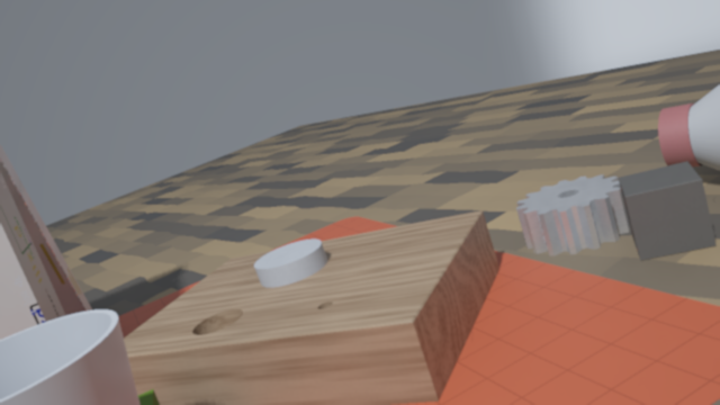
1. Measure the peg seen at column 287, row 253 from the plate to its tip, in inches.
0.3 in
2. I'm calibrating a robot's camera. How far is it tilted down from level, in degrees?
13 degrees
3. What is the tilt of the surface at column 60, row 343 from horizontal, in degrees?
82 degrees
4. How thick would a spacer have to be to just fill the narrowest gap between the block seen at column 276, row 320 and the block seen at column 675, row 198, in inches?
2.3 in
